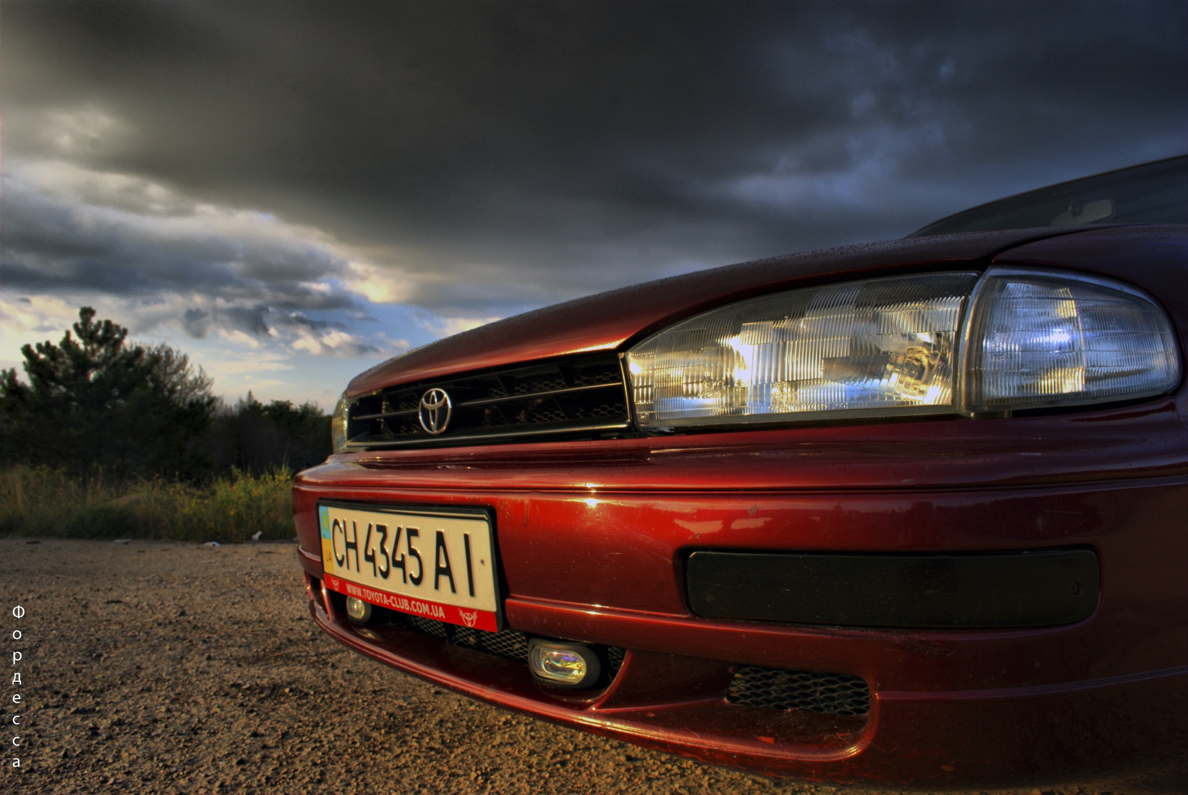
the front grille at pixel x=499, y=406 or the black rubber trim at pixel x=896, y=588 nearer to camera
The black rubber trim.
I need the actual distance from the car hood at pixel x=674, y=304 to the license plate at pixel x=413, y=561, not the on-screen one. (in millimetres)
491 millimeters.
